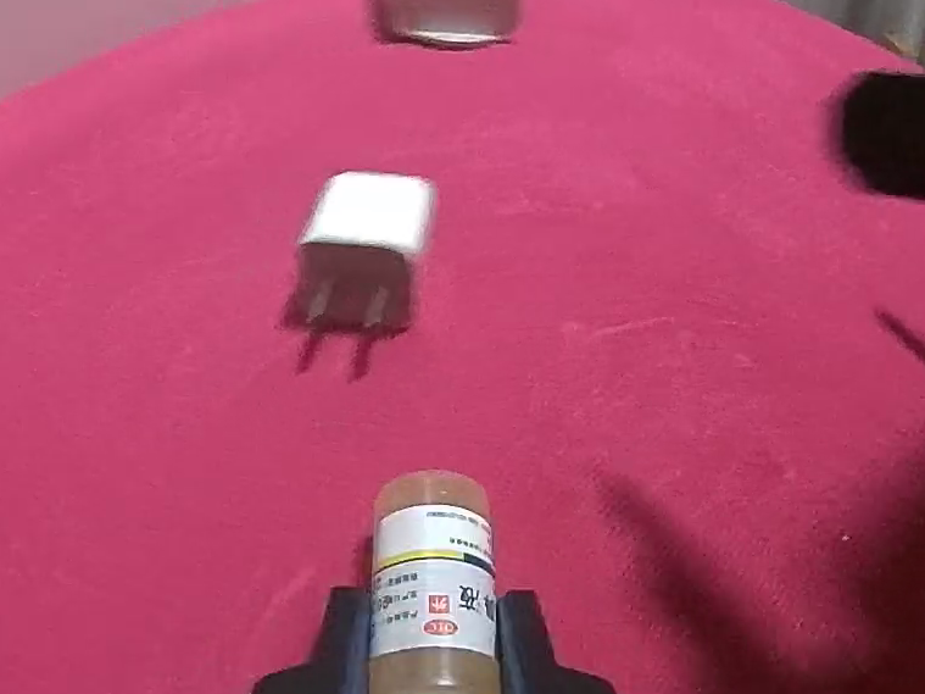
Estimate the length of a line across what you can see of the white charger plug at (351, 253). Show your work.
Actual span ≈ 2.6 cm
Endpoints: (298, 243), (419, 267)
Span in the image = sqrt((419 - 298)^2 + (267 - 243)^2) = 123 px
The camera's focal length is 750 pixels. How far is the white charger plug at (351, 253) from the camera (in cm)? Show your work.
Depth = focal length * actual span / span in the image = 750 * 2.6 / 123 = 15.9 cm
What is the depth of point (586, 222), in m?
0.208
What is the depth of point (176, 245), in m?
0.194
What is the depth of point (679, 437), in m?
0.158
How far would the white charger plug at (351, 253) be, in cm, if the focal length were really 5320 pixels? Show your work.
Depth = focal length * actual span / span in the image = 5320 * 2.6 / 123 = 112.5 cm
